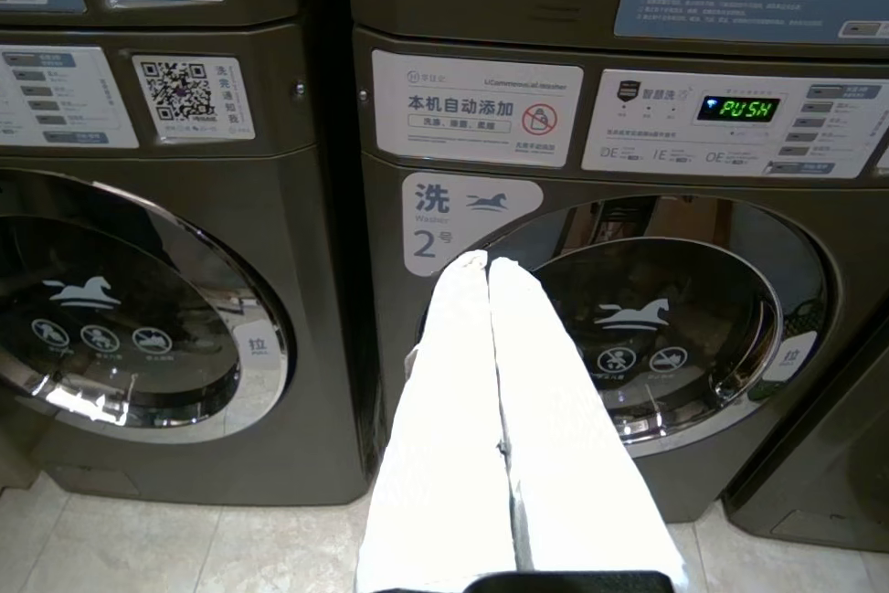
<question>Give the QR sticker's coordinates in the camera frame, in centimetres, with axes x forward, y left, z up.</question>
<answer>59.0, 22.7, 22.9</answer>
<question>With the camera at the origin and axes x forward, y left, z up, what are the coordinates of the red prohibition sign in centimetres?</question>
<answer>58.5, -10.9, 19.4</answer>
